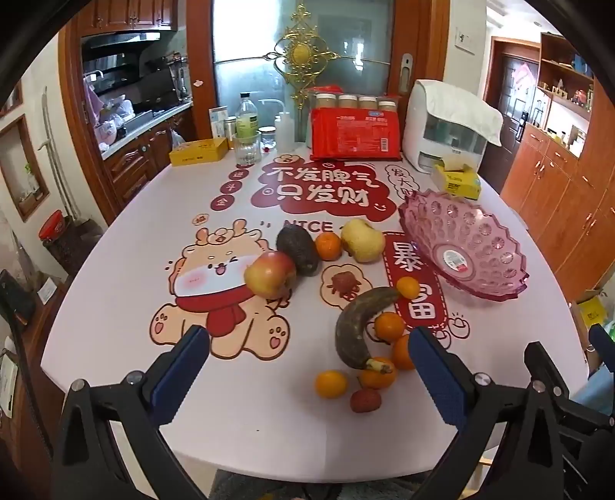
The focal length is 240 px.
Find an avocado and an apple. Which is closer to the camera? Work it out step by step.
Avocado: pixel (293, 240), depth ≈ 33.7 cm
Apple: pixel (270, 276), depth ≈ 28.9 cm
Depths: 28.9 < 33.7
Closer: apple
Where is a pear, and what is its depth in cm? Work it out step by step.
Pixel: (364, 242)
Edges: (342, 228), (381, 255)
Apparent size = √((381 − 342)² + (255 − 228)²) = 47 px
True size ≈ 7.1 cm
Distance = focal length × true size ÷ apparent size = 240 × 7.1 ÷ 47 = 36.3 cm
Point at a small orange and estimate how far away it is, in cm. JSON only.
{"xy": [389, 327], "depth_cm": 26.8}
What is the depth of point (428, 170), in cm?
62.1
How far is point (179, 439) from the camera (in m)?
0.187
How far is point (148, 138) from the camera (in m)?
1.268
